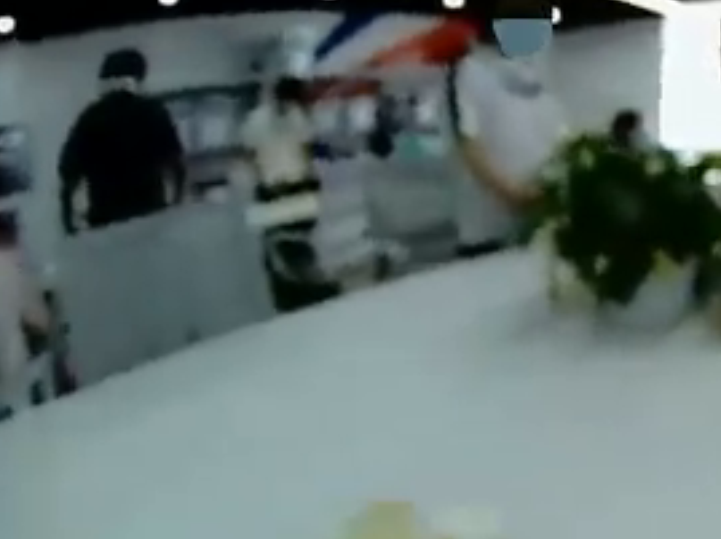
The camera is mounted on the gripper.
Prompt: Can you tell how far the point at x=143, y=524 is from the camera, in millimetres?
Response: 537

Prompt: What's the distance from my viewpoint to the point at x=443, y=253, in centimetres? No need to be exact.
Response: 240

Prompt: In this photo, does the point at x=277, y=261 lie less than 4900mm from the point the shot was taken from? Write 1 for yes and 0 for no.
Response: 1

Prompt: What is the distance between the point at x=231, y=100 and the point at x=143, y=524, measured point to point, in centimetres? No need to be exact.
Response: 478

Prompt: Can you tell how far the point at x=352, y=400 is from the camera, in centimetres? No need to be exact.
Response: 74

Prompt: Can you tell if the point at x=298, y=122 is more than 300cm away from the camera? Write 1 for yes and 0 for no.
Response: 1

